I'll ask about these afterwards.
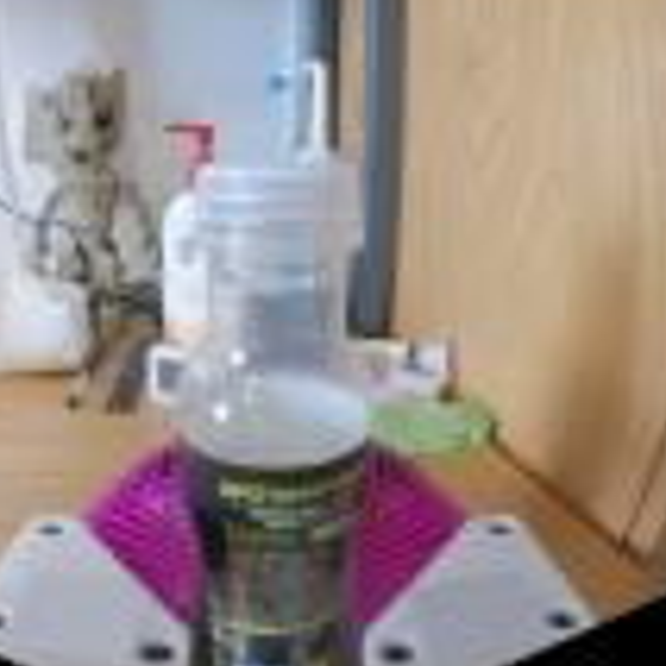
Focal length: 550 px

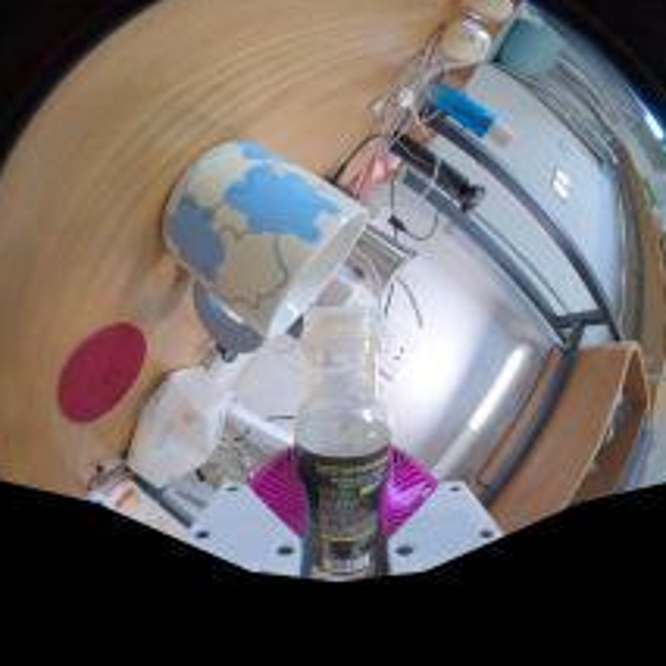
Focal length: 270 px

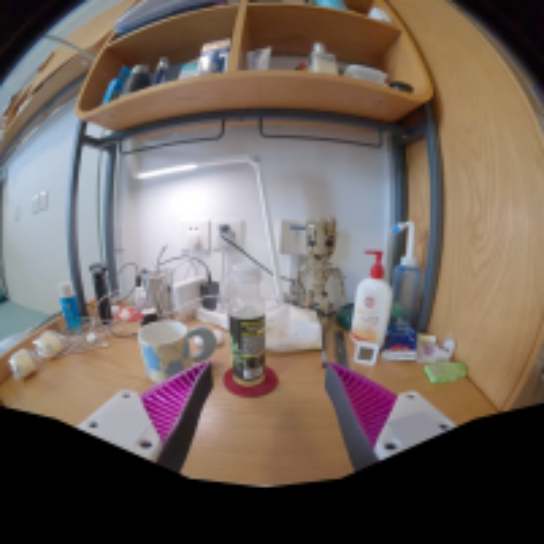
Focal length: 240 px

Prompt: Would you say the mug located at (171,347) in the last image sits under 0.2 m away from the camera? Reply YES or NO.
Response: NO

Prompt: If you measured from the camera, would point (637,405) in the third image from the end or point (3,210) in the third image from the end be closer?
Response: Point (637,405) in the third image from the end

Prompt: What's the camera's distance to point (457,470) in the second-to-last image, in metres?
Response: 0.474 m

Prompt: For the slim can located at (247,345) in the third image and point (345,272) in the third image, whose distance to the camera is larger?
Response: Point (345,272) in the third image

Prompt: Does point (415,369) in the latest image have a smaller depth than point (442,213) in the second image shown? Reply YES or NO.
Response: YES

